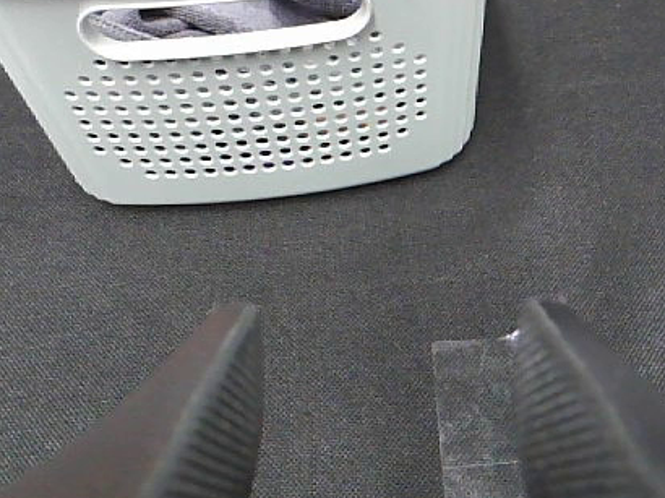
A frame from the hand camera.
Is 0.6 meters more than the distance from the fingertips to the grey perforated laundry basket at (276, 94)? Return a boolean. True
